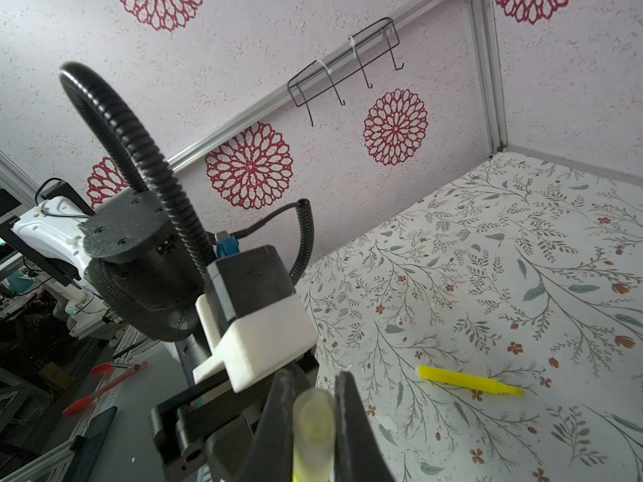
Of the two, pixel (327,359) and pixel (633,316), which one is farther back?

Pixel (327,359) is further.

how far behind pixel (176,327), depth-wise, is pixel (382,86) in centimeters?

Close to 46.3 centimeters.

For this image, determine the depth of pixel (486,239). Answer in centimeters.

Estimated at 52.0 centimeters.

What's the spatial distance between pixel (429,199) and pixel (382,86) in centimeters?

roughly 27.9 centimeters

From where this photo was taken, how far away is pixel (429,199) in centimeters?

Looks like 69.2 centimeters.

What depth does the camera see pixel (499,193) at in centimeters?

Its depth is about 59.3 centimeters.

